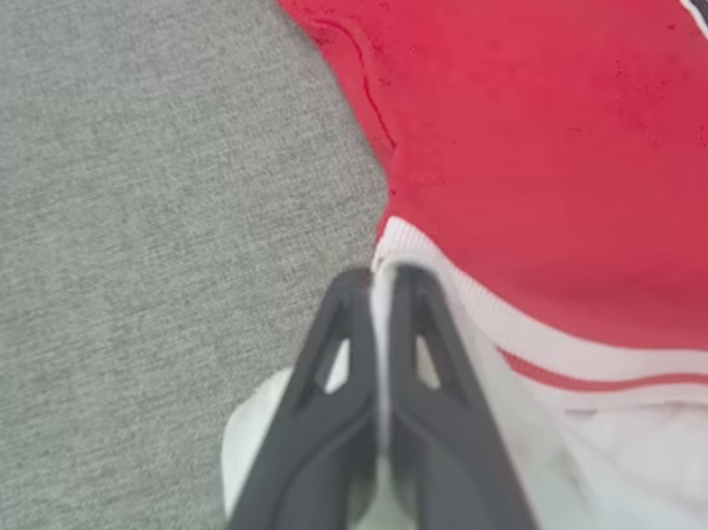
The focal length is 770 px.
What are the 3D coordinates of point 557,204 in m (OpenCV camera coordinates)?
(0.047, -0.014, 0.172)

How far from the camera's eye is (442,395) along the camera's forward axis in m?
0.080

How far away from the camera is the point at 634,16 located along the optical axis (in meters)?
0.193

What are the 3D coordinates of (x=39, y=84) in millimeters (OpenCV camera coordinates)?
(-84, -48, 205)

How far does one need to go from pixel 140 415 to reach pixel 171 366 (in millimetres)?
12

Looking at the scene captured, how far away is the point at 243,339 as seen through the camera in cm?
17.0

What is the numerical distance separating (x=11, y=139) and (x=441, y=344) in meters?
0.153

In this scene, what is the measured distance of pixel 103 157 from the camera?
193mm

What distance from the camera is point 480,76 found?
18.9 cm

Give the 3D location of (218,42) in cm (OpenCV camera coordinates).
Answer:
(-3.6, -6.0, 20.5)

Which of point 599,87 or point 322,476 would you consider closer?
point 322,476

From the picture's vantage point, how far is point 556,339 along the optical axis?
0.159 m

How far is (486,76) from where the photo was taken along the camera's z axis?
0.620 feet

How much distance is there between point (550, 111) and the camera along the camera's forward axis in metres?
0.184

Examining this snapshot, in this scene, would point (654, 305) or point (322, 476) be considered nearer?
point (322, 476)

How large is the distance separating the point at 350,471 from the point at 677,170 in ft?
0.429

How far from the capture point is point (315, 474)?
7.3 cm

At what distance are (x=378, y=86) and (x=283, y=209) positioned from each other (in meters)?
0.040
